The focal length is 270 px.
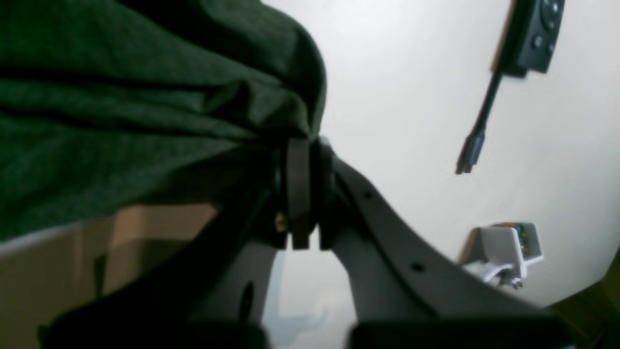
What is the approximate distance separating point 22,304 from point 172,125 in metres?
0.104

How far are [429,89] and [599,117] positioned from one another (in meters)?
0.254

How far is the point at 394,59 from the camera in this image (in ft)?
0.484

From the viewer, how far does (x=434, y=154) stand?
0.617 feet

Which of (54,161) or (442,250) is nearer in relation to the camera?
(54,161)

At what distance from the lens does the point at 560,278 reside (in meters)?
0.373

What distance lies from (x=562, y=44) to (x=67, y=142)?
12.66 inches

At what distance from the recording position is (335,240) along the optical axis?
9.4 centimetres

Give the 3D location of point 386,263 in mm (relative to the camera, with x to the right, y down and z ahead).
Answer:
(17, 20, 59)

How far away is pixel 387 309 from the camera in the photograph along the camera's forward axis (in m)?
0.062

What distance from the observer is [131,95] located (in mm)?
94

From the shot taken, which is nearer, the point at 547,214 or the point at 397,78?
the point at 397,78

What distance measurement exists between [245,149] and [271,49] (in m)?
0.041

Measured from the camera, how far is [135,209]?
0.115 meters

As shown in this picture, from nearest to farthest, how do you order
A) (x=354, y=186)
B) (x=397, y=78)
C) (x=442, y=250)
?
(x=354, y=186) → (x=397, y=78) → (x=442, y=250)

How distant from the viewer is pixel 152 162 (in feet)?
0.326

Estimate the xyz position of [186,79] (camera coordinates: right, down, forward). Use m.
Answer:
(-0.045, -0.034, 0.096)

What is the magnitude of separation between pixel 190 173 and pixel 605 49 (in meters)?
0.363

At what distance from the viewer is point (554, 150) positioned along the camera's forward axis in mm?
258

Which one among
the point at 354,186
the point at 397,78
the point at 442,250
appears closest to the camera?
the point at 354,186

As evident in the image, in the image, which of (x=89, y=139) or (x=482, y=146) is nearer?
(x=89, y=139)

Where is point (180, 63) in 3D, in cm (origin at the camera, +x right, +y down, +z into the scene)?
(-4.6, -3.9, 9.3)

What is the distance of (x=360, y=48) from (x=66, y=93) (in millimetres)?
123
